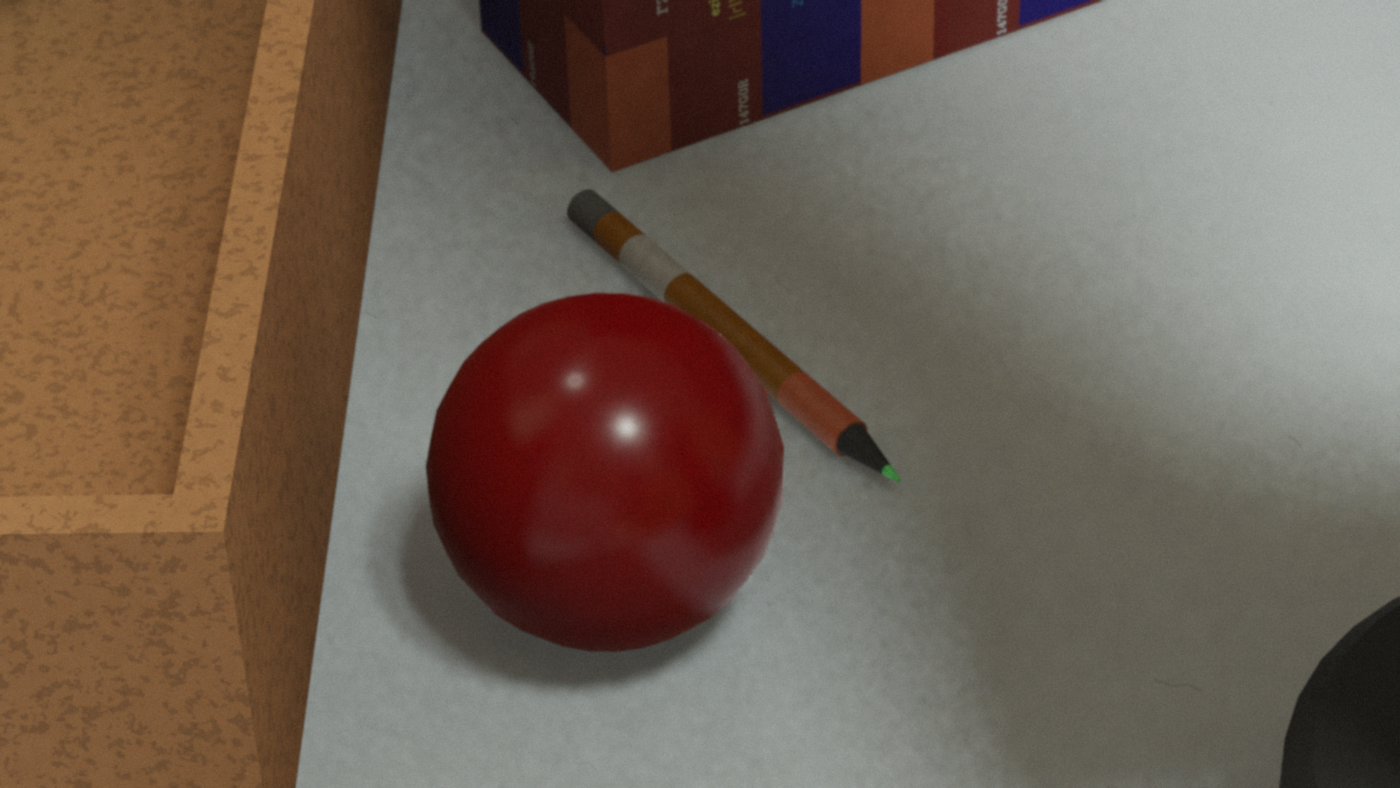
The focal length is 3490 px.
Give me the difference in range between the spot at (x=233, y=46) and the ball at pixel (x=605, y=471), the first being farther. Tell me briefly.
Approximately 6.6 inches.

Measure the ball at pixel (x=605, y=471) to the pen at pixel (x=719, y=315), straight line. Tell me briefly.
Around 3.8 inches.

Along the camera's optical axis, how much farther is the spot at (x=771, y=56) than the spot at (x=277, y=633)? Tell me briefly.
Just about 5.5 inches.

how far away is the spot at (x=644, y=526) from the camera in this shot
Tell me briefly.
Roughly 20.7 inches from the viewpoint.

